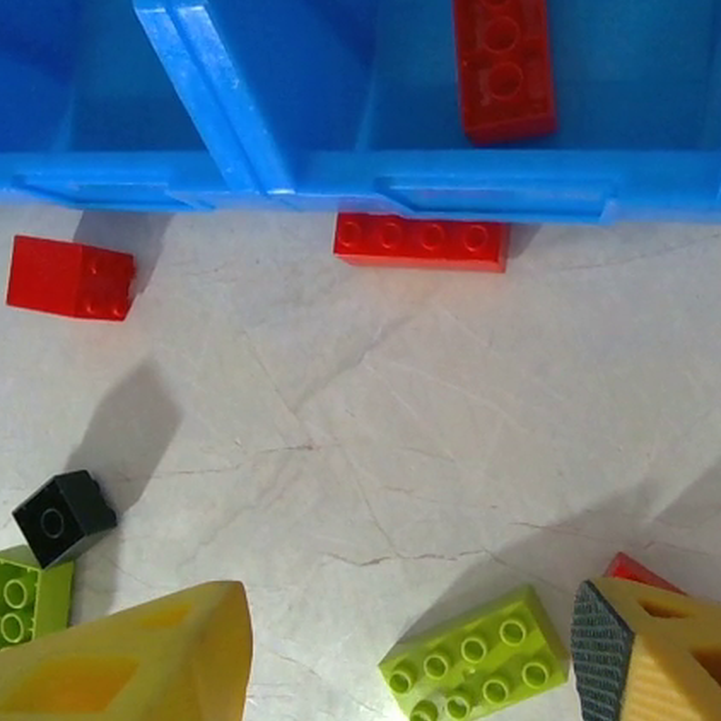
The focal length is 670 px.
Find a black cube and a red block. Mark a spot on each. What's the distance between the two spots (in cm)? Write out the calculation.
Black cube: pixel (64, 516), depth ≈ 29.5 cm
Red block: pixel (70, 277), depth ≈ 28.2 cm
Offset across the image ≈ 10.4 cm
Depth offset = 29.5 − 28.2 = 1.3 cm
Distance = √(offset across the image² + depth offset²) = √(10.4² + 1.3²) = 10.5 cm
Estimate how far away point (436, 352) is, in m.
0.265
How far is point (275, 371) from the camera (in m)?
0.287
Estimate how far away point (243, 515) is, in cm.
29.2
